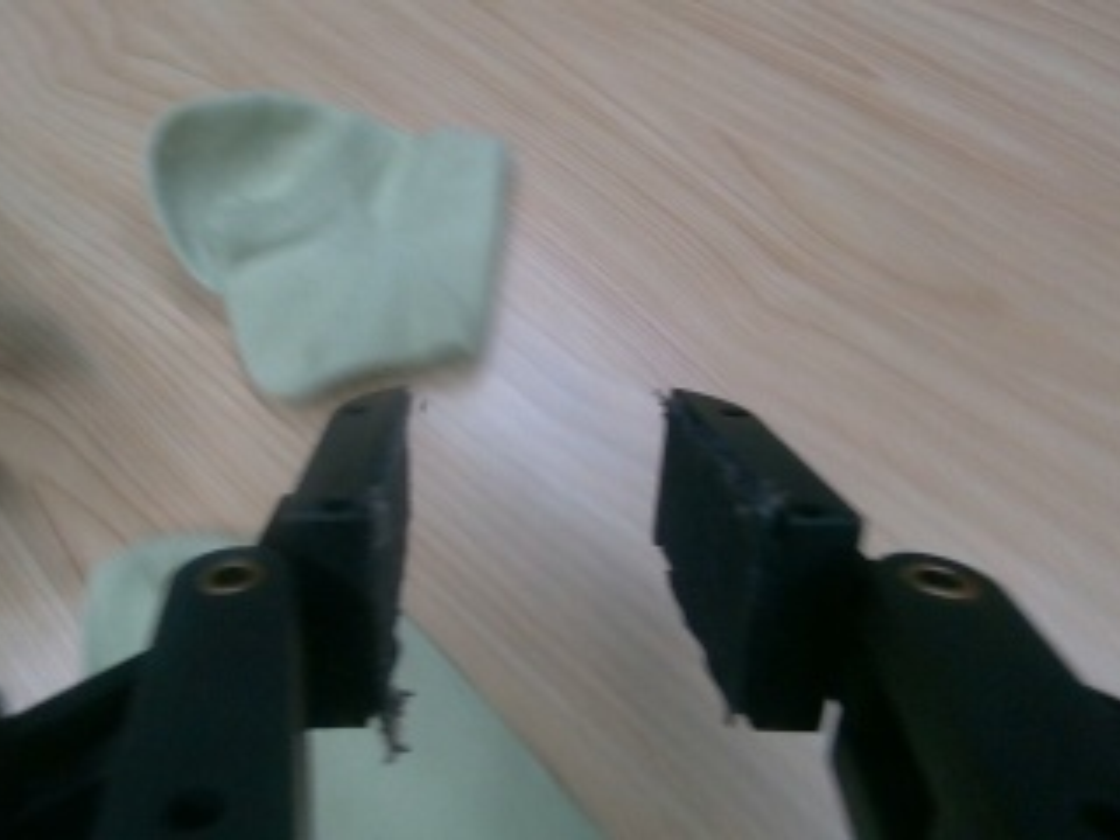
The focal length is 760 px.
Prompt: Ignore everything else; how wide is the cloth @ (330, 215)?
Response: 3.7 inches

